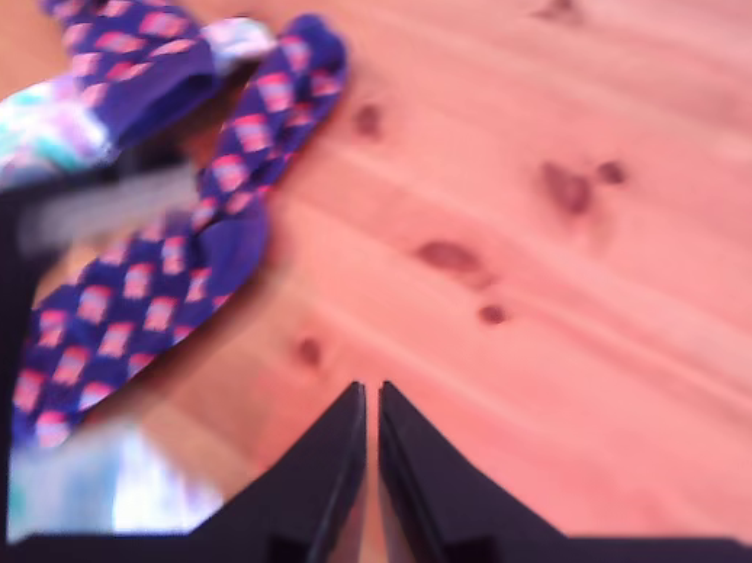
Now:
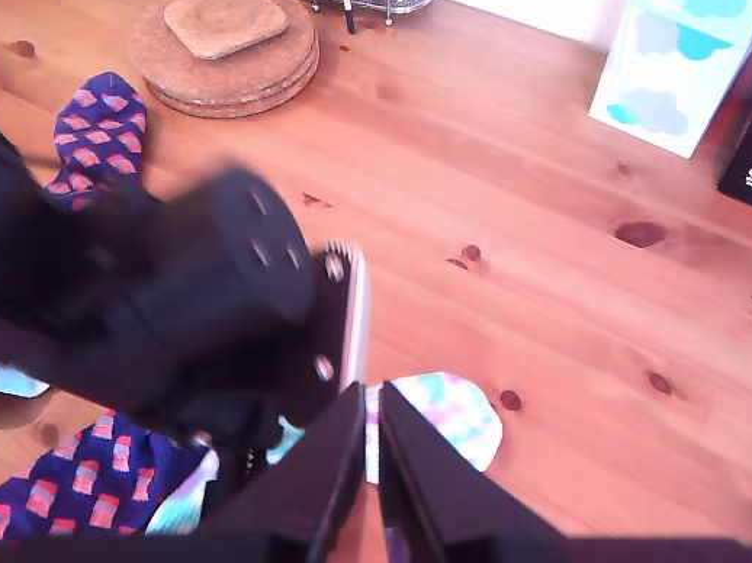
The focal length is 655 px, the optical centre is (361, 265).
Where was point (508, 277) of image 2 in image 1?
[608, 29]
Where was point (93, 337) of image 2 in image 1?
moved
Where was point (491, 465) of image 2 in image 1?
[586, 247]
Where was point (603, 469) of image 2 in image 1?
[726, 244]
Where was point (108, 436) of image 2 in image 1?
[155, 238]
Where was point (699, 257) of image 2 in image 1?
out of view
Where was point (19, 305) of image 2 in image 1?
moved
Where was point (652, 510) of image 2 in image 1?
out of view
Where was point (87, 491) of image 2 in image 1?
[140, 294]
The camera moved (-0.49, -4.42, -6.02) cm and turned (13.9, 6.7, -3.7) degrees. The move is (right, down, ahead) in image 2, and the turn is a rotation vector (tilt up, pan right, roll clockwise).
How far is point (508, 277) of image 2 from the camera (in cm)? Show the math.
In image 1: (608, 29)
Lens distortion: small
With the camera's turn undone = (608, 29) rotated by (-13.9, -6.7, 3.7) degrees = (522, 215)
Disparity in y = 215 - 277 = -62 px
Pixels from centre = 215 - 265 = -50 px
Depth = (focal length * move down - pixels from centre * move ahead) / disparity = (655 * (-4.42) - (-50) * (-6.02)) / (-62) = (-2895.1 - 301) / (-62) = -3196.1 / (-62) = 51.5 cm
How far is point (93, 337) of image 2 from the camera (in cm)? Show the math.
In image 1: it moved, so can't triangulate
Depth by eye: about 21.7 cm
